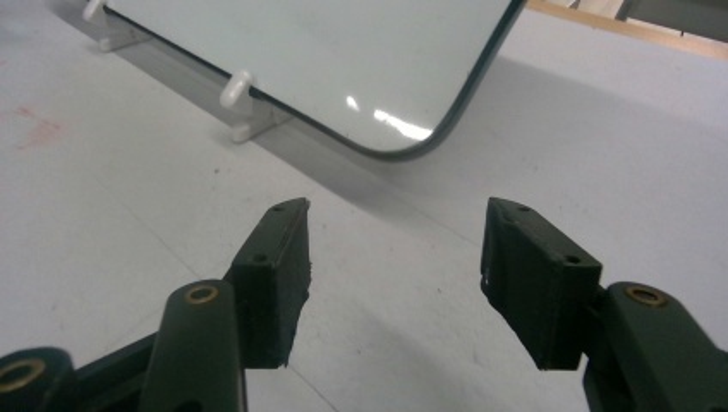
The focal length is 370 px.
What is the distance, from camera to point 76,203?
7.23 inches

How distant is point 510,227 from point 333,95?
0.402 ft

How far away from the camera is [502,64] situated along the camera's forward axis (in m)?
0.293

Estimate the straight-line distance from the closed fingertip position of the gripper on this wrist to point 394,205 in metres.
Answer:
0.076

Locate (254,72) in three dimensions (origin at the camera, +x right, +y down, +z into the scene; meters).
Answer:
(-0.059, -0.072, 0.202)

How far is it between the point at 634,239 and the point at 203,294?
195 millimetres

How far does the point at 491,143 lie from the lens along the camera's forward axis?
22.4cm

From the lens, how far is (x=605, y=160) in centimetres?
21.8

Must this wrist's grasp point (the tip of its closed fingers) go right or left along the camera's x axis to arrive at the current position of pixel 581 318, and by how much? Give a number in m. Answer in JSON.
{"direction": "right", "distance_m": 0.032}

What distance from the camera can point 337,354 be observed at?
137mm

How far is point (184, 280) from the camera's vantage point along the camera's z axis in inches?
6.16

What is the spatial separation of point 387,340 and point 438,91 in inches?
4.10

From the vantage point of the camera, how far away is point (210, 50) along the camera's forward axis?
218 mm

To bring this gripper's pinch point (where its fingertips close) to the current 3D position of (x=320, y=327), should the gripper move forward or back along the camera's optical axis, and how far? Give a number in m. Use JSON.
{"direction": "forward", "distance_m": 0.032}

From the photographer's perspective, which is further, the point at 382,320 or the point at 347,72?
the point at 347,72

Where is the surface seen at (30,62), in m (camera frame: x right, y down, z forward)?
(-0.246, -0.106, 0.274)

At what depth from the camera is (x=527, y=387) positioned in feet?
0.429

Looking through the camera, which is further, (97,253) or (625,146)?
(625,146)

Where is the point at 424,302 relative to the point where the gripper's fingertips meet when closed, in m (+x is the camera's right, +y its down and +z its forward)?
(0.016, 0.033, 0.040)

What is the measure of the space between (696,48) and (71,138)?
52.5 centimetres

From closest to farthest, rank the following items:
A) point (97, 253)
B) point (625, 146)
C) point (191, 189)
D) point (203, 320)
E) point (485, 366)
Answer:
point (203, 320)
point (485, 366)
point (97, 253)
point (191, 189)
point (625, 146)

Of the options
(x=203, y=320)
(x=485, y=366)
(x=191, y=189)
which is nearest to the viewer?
(x=203, y=320)

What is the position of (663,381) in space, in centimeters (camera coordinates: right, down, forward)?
(3.9, 2.3, 4.8)

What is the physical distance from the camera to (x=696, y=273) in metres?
0.167

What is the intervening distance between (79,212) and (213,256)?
7.6cm

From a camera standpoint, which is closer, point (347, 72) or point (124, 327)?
point (124, 327)

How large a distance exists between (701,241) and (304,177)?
19.8cm
